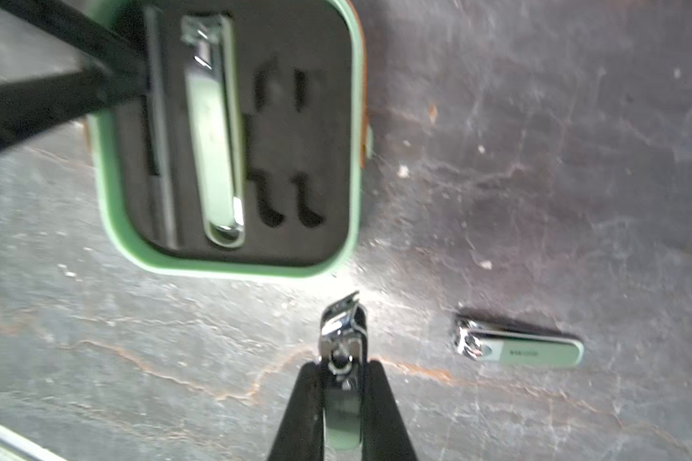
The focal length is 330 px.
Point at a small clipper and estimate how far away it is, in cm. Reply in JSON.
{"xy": [212, 115], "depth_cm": 13.6}
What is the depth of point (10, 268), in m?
0.172
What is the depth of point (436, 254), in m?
0.147
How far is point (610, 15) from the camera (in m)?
0.121
